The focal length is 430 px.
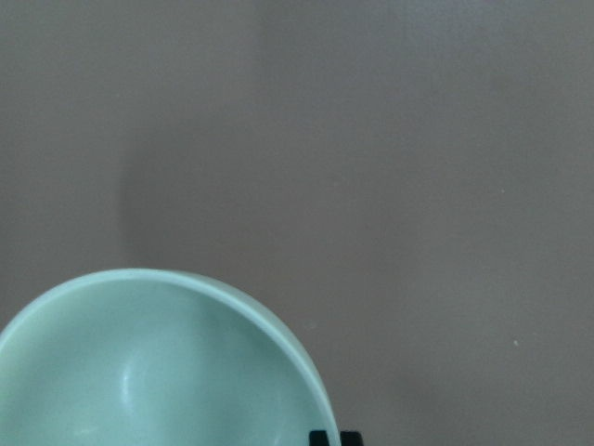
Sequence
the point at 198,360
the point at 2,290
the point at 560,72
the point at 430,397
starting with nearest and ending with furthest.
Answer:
the point at 198,360 < the point at 560,72 < the point at 430,397 < the point at 2,290

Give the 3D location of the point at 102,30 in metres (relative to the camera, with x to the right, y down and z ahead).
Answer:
(-0.132, -0.129, 0.289)

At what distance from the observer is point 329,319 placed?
27.5cm

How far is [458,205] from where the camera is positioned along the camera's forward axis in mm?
258

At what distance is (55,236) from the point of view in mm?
306

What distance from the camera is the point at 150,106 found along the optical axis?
287 millimetres

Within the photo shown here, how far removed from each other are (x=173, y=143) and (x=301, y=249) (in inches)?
4.35

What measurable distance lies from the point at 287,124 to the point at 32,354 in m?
0.183

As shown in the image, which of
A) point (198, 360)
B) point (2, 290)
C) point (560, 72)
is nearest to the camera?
point (198, 360)

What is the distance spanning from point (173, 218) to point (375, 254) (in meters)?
0.136

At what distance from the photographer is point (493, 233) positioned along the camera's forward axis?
0.838ft

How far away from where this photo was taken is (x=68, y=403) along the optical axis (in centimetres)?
19.3

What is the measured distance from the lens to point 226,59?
276 millimetres

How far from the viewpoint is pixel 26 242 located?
12.21 inches

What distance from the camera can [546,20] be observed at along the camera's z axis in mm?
243

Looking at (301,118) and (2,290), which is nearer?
(301,118)

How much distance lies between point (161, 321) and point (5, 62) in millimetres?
236

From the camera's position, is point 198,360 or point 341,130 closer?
point 198,360

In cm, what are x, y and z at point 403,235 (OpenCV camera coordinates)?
(6.5, 0.9, 26.4)

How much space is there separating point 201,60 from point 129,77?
0.171ft

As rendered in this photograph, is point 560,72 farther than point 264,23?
No

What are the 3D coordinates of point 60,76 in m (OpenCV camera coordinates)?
(-0.164, -0.100, 0.297)

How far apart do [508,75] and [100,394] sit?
10.78 inches
